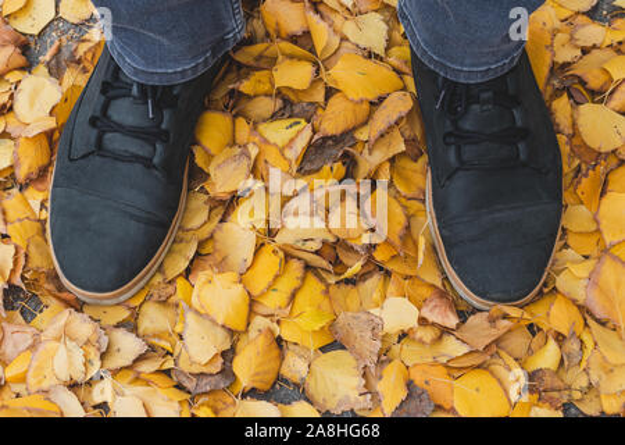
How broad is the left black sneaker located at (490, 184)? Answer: about 0.104 meters
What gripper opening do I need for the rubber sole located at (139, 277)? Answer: about 0.110 meters
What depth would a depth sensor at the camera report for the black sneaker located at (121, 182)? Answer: about 0.638 meters
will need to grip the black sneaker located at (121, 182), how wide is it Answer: about 0.103 meters
